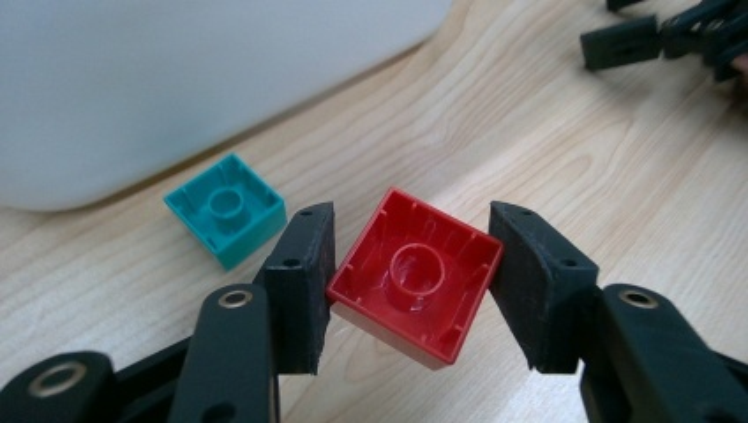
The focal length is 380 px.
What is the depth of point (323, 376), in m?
0.14
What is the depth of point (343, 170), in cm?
18.3
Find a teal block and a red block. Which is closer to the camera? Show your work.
Teal block: at (224, 208), depth ≈ 14.8 cm
Red block: at (413, 275), depth ≈ 9.8 cm
Comparison: 9.8 < 14.8
Answer: red block
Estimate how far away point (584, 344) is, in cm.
7.2
